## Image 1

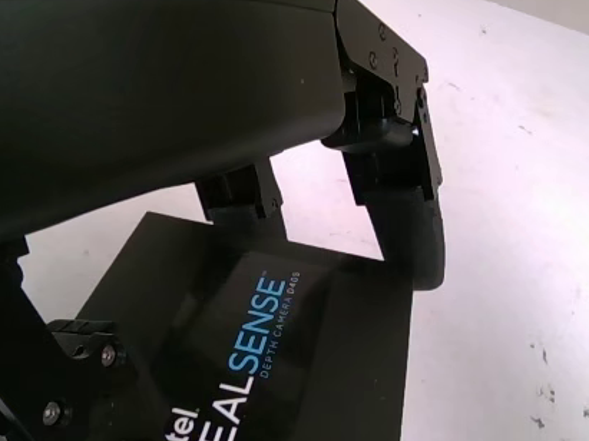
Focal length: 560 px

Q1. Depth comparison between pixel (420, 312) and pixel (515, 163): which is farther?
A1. pixel (515, 163)

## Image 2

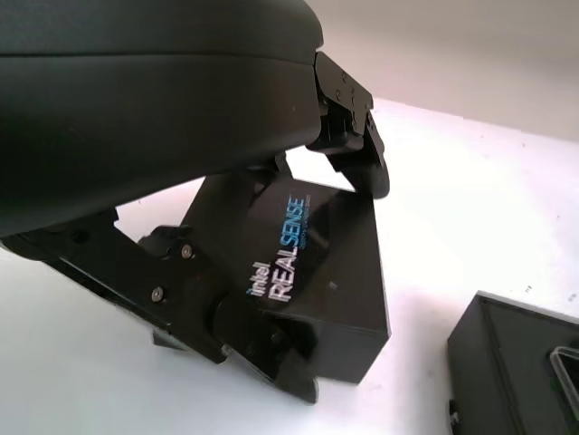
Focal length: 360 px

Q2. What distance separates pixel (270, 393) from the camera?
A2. 5.5 inches

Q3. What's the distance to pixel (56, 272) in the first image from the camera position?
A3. 9.5 inches

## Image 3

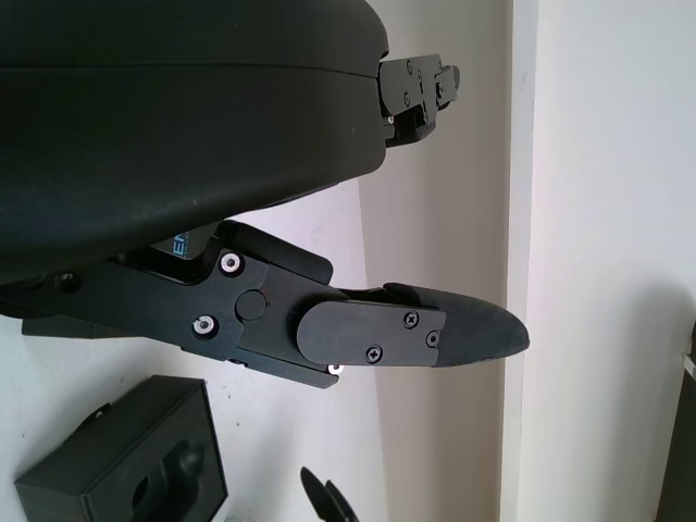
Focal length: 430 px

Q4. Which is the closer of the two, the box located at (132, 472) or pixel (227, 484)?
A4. the box located at (132, 472)

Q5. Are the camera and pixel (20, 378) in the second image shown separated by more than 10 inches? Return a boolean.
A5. false

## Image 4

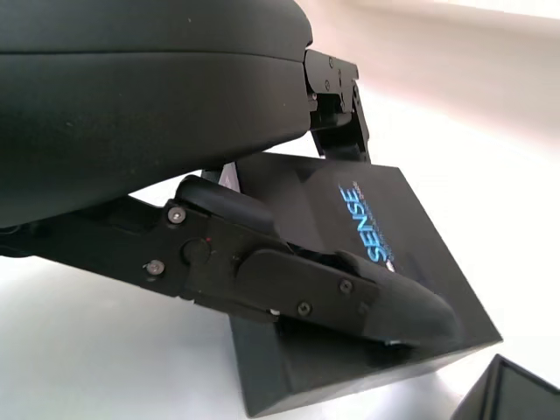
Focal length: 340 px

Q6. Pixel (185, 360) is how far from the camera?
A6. 4.9 inches

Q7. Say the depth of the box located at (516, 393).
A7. 3.9 inches

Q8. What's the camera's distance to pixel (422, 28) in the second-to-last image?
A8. 18.9 inches

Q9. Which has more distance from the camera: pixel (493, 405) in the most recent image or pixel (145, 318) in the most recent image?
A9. pixel (145, 318) in the most recent image

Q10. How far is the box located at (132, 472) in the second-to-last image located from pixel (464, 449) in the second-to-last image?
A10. 23.2 inches

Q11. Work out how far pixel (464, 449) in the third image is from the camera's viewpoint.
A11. 26.1 inches

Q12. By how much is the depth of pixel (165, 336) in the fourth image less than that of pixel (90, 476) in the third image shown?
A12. 1.6 inches

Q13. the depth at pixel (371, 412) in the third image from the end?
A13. 5.4 inches

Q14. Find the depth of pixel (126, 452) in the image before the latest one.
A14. 7.3 inches

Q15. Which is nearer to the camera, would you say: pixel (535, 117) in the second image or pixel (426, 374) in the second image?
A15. pixel (426, 374) in the second image

